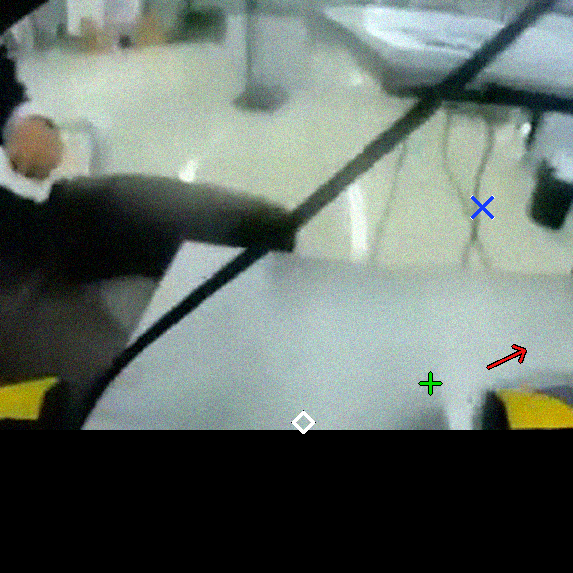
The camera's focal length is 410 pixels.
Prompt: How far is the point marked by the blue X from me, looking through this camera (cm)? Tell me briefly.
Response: The camera is 200 cm from the point marked by the blue X.

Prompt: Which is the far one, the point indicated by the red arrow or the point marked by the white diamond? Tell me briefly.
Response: The point indicated by the red arrow.

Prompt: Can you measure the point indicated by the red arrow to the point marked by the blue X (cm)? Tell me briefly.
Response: roughly 204 cm

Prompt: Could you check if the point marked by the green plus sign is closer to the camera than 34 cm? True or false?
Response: True

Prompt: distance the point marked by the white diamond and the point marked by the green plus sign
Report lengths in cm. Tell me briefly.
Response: Approximately 6 cm.

